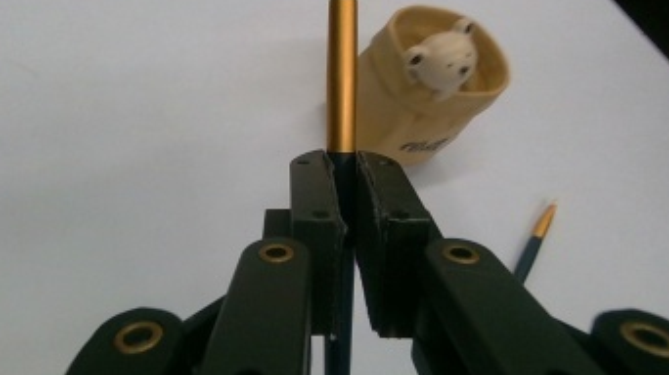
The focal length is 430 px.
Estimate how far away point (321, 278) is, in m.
0.08
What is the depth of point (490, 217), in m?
0.28
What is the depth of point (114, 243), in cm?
20.2
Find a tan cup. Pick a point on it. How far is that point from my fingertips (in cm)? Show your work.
Where the fingertips would meet: at (336, 189), depth: about 11.2 cm
Tan cup: at (409, 125), depth: about 22.9 cm
Ahead = object depth - fingertip depth = 22.9 - 11.2 = 11.7 cm
Right of the fingertips: about 5.0 cm
Down from the fingertips: about -3.2 cm
Straight-line distance = sqrt(ahead^2 + right^2 + down^2) = sqrt(11.7^2 + 5.0^2 + (-3.2)^2) = 13.1 cm
